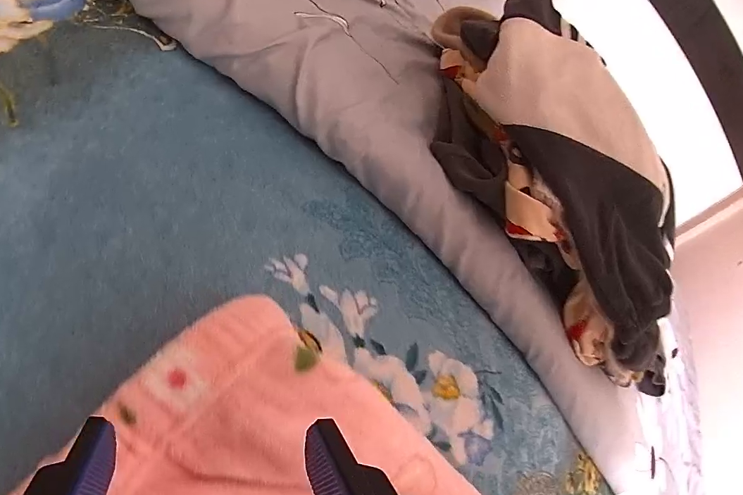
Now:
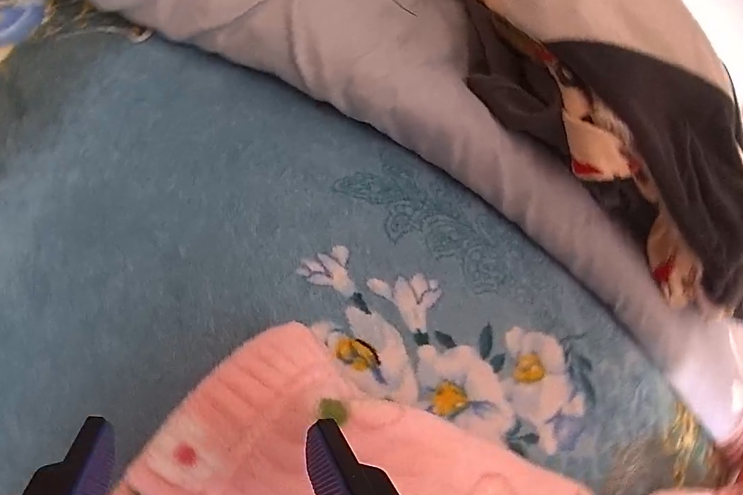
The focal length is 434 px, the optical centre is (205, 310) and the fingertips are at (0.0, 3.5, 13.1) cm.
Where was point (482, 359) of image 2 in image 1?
[407, 370]
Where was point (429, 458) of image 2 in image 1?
[372, 421]
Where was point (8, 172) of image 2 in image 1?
[34, 127]
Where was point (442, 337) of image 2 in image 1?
[376, 345]
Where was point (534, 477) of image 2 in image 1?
[452, 476]
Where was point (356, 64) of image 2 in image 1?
[343, 113]
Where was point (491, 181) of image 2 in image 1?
[435, 229]
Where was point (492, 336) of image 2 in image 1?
[417, 354]
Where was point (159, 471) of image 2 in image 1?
[151, 389]
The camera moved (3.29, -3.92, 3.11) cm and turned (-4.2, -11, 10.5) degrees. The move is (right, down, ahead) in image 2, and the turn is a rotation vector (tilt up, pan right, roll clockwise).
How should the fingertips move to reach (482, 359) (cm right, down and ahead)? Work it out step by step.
In image 1: (407, 370)
Lens distortion: too large to triangulate
Depth by eye: about 22.7 cm
Right of the camera: about 17.0 cm
Down from the camera: about 3.0 cm
Offset = (right, down, depth) - fingertips = (17.0, 3.0, 22.7) - (0.0, 3.5, 13.1) = (17.0, -0.5, 9.6) cm
Between the fingers? no
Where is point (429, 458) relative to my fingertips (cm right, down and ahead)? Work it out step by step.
In image 1: (372, 421)
Lens distortion: too large to triangulate
Depth by eye: about 15.0 cm
Right of the camera: about 9.0 cm
Down from the camera: about 5.9 cm
Offset = (right, down, depth) - fingertips = (9.0, 5.9, 15.0) - (0.0, 3.5, 13.1) = (9.0, 2.4, 1.9) cm
Between the fingers? no
